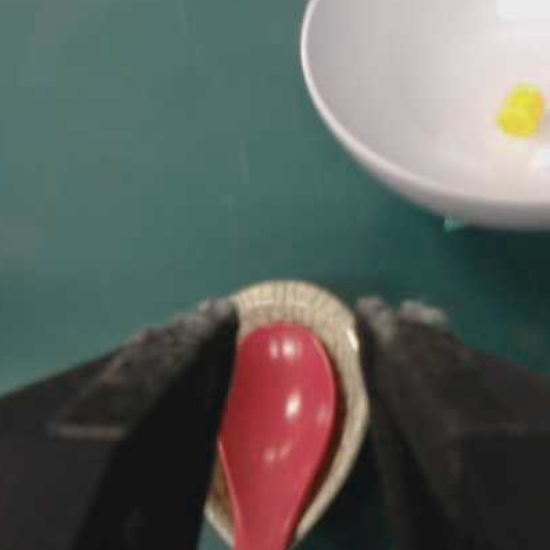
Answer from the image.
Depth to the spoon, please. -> The camera is 10.5 inches from the spoon.
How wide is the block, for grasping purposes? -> It measures about 0.7 inches.
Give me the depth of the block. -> Maybe 12.2 inches.
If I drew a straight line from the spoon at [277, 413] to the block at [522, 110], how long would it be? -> It comes to 5.5 inches.
